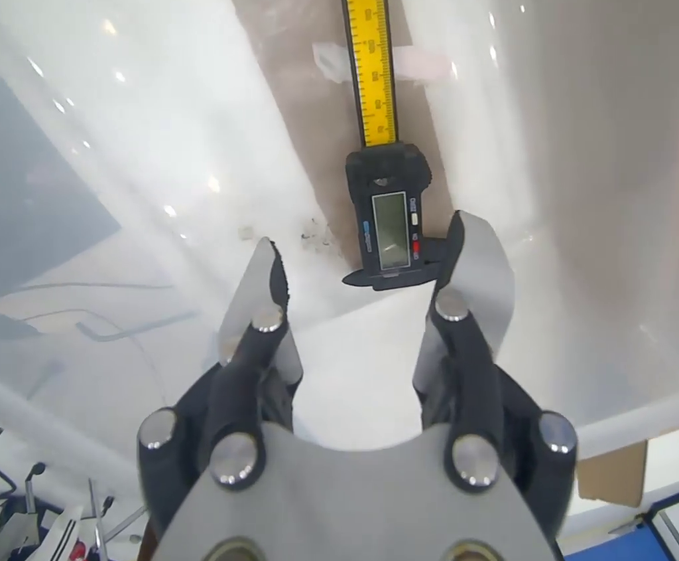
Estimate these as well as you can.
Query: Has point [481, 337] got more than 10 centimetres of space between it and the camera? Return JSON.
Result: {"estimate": false}
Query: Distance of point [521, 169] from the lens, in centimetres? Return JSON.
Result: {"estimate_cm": 14.0}
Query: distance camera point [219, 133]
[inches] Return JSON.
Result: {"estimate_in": 5.2}
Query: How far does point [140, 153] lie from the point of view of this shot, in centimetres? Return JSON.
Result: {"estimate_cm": 13.9}
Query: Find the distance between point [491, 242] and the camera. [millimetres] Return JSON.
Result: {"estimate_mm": 99}
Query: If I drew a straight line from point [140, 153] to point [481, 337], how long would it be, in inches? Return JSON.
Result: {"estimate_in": 6.1}
